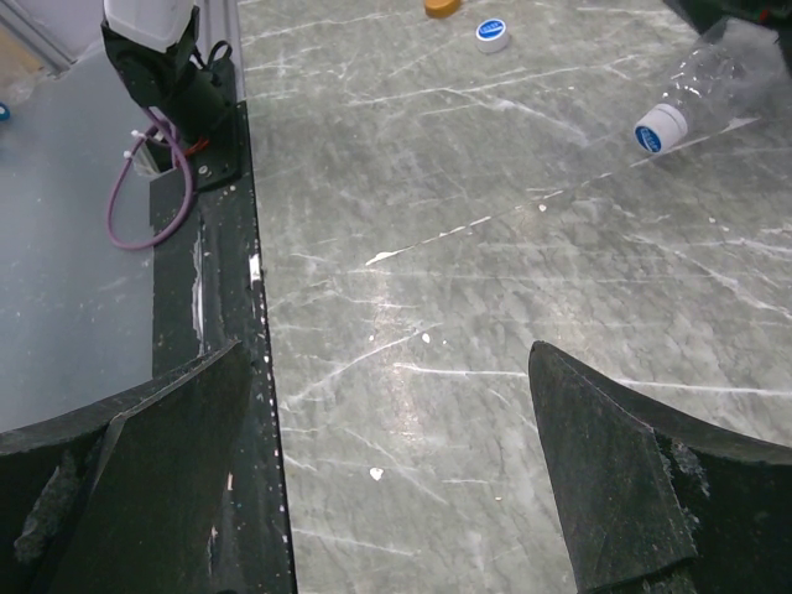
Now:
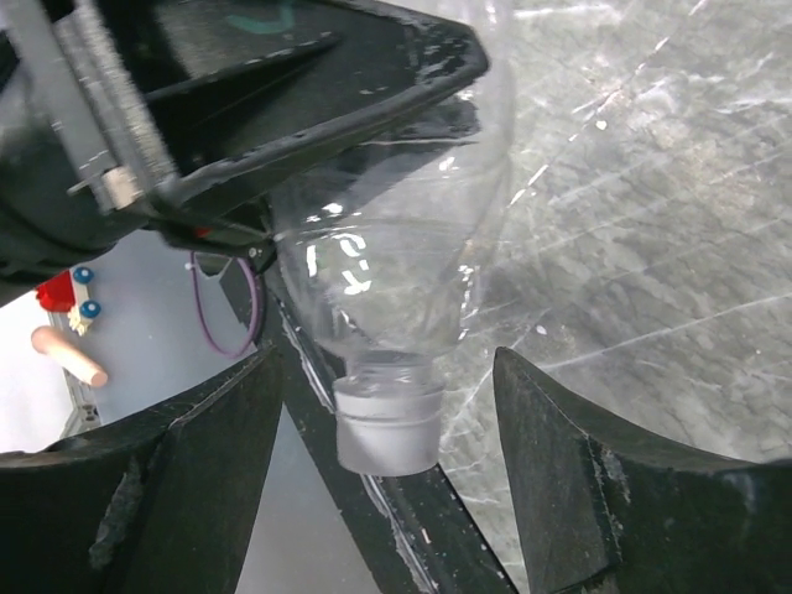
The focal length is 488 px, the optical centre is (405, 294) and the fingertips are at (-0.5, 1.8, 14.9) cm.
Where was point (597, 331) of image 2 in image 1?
[469, 355]
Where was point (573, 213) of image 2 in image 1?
[493, 260]
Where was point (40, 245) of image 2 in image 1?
out of view
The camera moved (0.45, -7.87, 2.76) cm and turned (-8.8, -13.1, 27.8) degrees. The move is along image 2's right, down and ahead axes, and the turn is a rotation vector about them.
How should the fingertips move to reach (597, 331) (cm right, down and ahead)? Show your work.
Same point in image 1: (469, 355)
Lens distortion: small
Without the rotation = (469, 355) rotated by (8.8, 13.1, -27.8) degrees = (588, 217)
Disparity in y = 217 - 331 = -114 px
Pixels from centre = 217 - 294 = -77 px
Depth = (focal length * move down - pixels from centre * move ahead) / disparity = (488 * (-7.87) - (-77) * 2.76) / (-114) = (-3840.56 - (-212.52)) / (-114) = -3628.04 / (-114) = 31.8 cm
Right of the camera = (x - centre x) * depth / focal length = (597 - 405) * 31.8 / 488 = 12.5 cm
Down from the camera = (y - centre y) * depth / focal length = (331 - 294) * 31.8 / 488 = 2.4 cm
From the fingertips = (right, down, depth) - fingertips = (12.5, 2.4, 31.8) - (-0.5, 1.8, 14.9) = (13.0, 0.6, 16.9) cm
Between the fingers? no
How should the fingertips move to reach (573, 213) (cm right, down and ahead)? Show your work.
Same point in image 1: (493, 260)
Lens distortion: small
Without the rotation = (493, 260) rotated by (8.8, 13.1, -27.8) degrees = (567, 112)
Disparity in y = 112 - 213 = -101 px
Pixels from centre = 112 - 294 = -182 px
Depth = (focal length * move down - pixels from centre * move ahead) / disparity = (488 * (-7.87) - (-182) * 2.76) / (-101) = (-3840.56 - (-502.32)) / (-101) = -3338.24 / (-101) = 33.1 cm
Right of the camera = (x - centre x) * depth / focal length = (573 - 405) * 33.1 / 488 = 11.4 cm
Down from the camera = (y - centre y) * depth / focal length = (213 - 294) * 33.1 / 488 = -5.5 cm
From the fingertips = (right, down, depth) - fingertips = (11.4, -5.5, 33.1) - (-0.5, 1.8, 14.9) = (11.9, -7.3, 18.2) cm
Between the fingers? no
